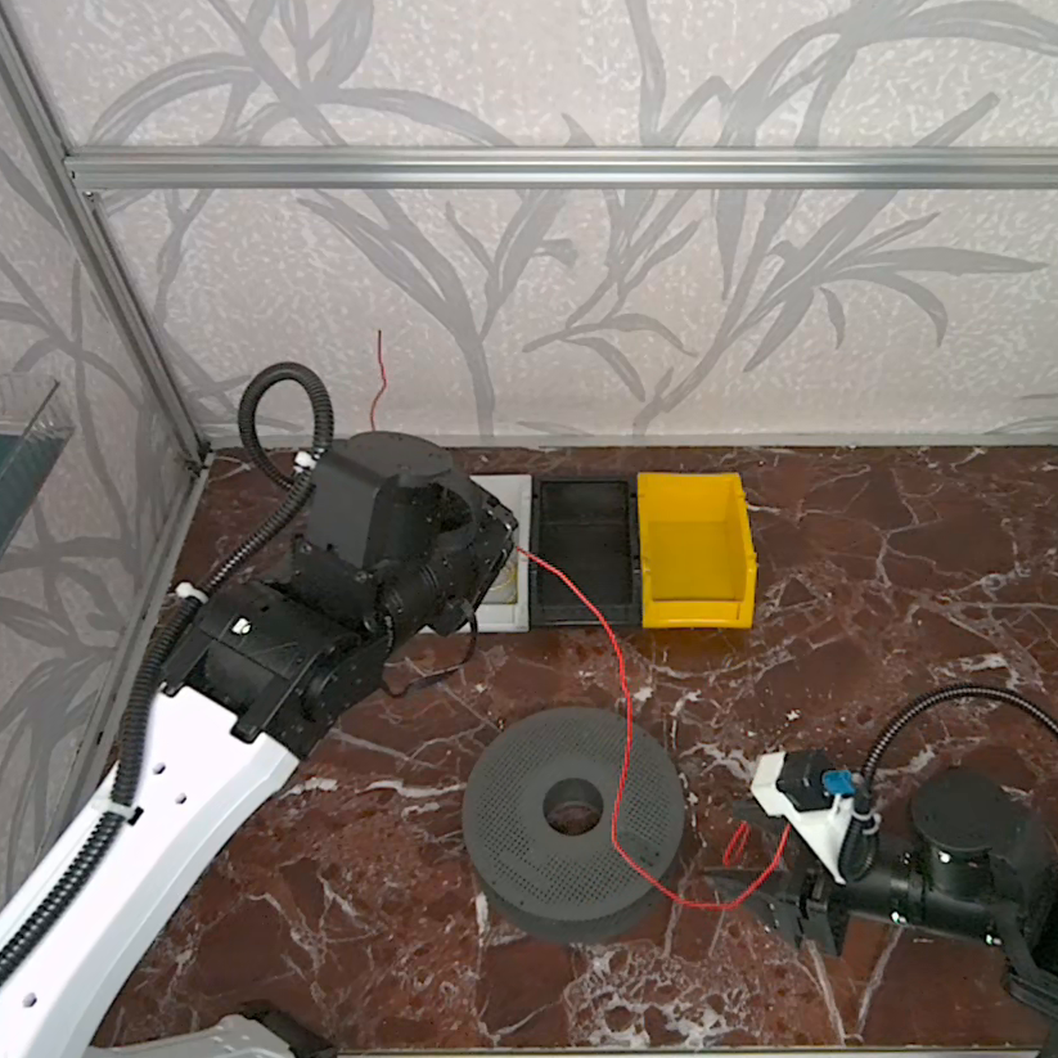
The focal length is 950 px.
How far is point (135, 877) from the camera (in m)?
0.412
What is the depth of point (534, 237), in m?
1.052
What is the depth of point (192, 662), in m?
0.457
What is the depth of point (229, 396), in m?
1.226
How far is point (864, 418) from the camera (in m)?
1.263
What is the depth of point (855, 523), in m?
1.159
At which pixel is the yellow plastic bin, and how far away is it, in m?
(692, 530), 1.140 m
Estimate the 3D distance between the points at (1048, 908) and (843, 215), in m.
0.729
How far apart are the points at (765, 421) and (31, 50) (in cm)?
89.2
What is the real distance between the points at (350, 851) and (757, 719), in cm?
42.4
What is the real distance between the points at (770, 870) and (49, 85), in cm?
95.6
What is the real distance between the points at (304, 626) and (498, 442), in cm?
80.8
